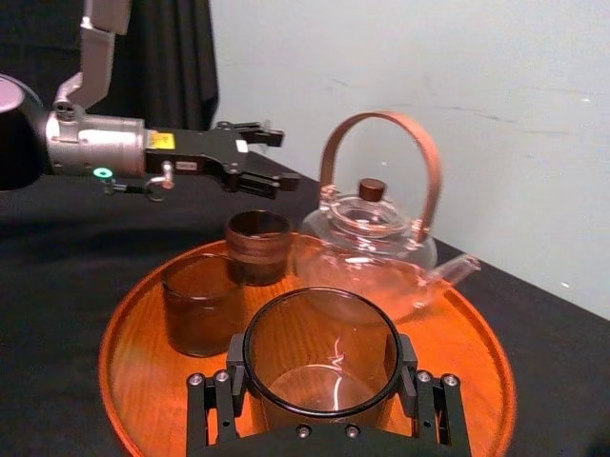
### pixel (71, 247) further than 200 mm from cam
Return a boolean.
True

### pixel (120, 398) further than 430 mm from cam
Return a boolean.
False

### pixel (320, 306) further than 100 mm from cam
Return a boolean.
True

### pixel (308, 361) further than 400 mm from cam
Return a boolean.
False

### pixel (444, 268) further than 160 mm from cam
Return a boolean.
True

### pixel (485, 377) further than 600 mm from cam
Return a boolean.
False

